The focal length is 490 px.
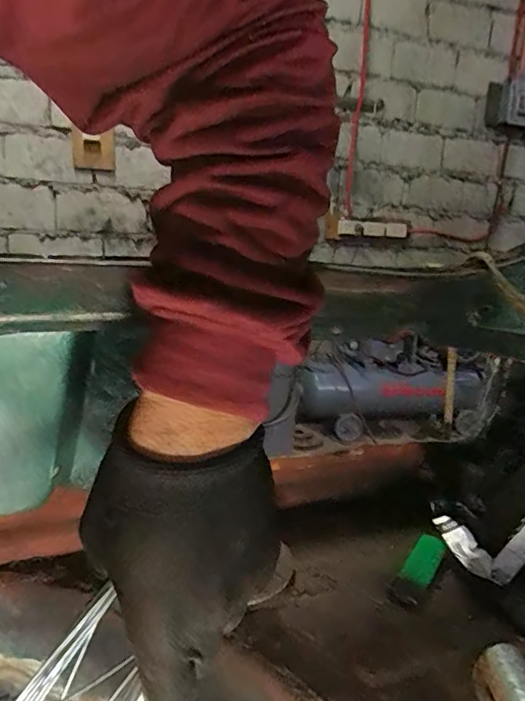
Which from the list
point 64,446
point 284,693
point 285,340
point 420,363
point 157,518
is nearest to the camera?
point 157,518

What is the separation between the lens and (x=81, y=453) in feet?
1.27

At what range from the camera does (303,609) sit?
0.36 metres

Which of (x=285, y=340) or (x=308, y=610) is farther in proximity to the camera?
(x=308, y=610)

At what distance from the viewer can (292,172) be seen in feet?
0.86

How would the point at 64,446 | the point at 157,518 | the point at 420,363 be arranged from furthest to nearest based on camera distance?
the point at 420,363
the point at 64,446
the point at 157,518

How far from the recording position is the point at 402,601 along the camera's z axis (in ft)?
1.22

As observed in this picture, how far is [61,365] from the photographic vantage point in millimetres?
348

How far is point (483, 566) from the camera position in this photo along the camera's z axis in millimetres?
379

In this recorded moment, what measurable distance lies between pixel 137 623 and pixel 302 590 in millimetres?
192

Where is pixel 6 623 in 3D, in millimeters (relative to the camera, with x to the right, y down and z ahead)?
(-194, 207, 375)

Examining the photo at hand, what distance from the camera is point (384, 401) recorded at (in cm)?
55.6

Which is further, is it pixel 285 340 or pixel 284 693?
pixel 284 693

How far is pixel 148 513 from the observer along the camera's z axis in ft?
0.71

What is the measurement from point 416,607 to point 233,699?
0.475ft

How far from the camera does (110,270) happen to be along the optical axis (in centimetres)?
28.4

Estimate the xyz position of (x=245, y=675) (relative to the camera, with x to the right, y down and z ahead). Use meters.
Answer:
(-0.011, 0.205, 0.312)

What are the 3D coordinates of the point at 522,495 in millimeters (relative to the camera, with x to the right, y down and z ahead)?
(208, 117, 397)

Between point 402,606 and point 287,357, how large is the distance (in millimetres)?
231

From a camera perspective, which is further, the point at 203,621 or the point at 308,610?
the point at 308,610

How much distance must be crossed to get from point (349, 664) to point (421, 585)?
0.10 m

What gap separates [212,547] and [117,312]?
0.14 metres

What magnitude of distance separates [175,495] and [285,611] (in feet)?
0.65
